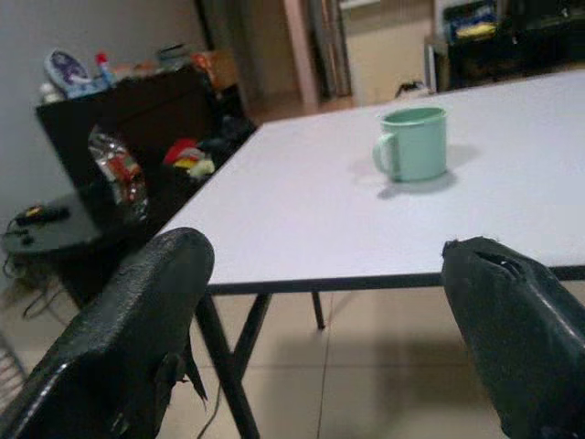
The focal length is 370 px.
How far is pixel (304, 412) from where the picture was taken? [m] 0.904
Pixel (317, 405) vs pixel (335, 236): is the first one nearer the camera? Reply YES or NO. NO.
Pixel (365, 267): less than 0.9m from camera? Reply YES or NO. YES.
Which of these two is further from the camera: pixel (370, 424), pixel (425, 118)? pixel (370, 424)
Distance of pixel (401, 146) from the lens? [m] 0.456
